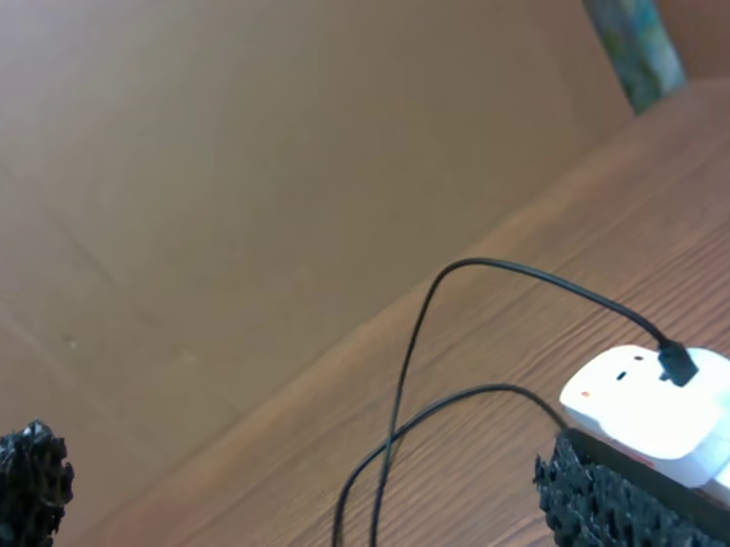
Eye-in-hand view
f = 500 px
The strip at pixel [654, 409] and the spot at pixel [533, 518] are 10.7 centimetres apart.
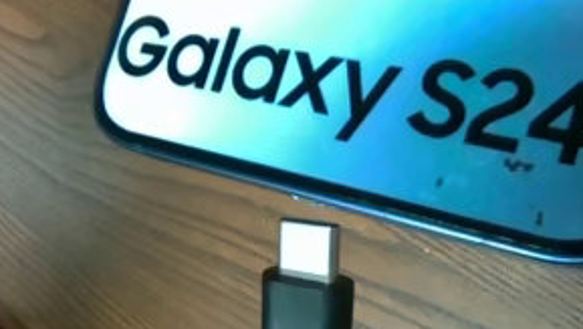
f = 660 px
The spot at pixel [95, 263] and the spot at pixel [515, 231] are 35.7 centimetres apart.
